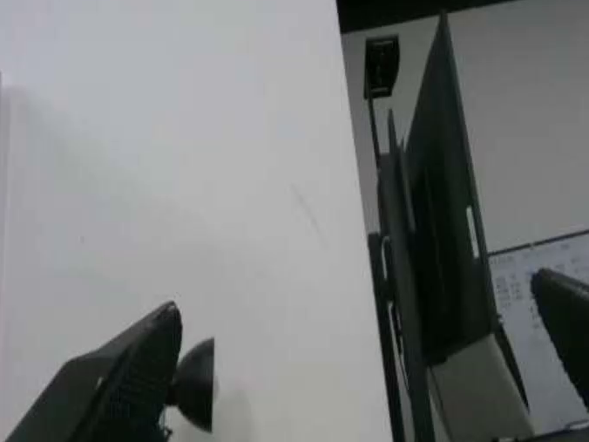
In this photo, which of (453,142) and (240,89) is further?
(240,89)

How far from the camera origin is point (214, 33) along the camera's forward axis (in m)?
1.099

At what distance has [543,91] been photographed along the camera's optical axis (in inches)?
117.94

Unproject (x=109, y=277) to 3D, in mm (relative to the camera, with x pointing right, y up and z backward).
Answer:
(-418, -97, -972)

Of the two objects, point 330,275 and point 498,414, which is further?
point 498,414

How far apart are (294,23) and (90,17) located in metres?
0.535

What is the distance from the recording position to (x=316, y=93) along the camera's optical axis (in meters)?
1.028

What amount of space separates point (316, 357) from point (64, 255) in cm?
60.9

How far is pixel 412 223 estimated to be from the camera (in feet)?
3.436

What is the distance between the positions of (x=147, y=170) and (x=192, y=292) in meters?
0.255

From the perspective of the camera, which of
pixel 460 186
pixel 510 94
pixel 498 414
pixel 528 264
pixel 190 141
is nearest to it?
pixel 460 186

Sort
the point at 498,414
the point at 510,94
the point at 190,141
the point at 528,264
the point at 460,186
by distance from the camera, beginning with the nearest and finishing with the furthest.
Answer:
the point at 460,186 < the point at 190,141 < the point at 498,414 < the point at 528,264 < the point at 510,94

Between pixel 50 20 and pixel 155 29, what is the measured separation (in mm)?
291

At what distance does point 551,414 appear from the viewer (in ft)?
7.894

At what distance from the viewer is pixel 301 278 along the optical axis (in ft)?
3.020

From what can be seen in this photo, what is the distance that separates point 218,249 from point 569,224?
2.689 m

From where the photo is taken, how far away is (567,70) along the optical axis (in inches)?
118.32

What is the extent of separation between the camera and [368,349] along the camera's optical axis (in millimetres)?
866

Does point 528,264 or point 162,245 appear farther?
point 528,264

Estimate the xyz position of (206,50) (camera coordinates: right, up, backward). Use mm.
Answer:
(-219, 318, -1089)

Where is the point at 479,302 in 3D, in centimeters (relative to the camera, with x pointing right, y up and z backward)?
(37.0, -12.3, -81.7)

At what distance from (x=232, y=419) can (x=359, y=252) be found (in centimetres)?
37.8

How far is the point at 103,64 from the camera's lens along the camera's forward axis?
1.111m
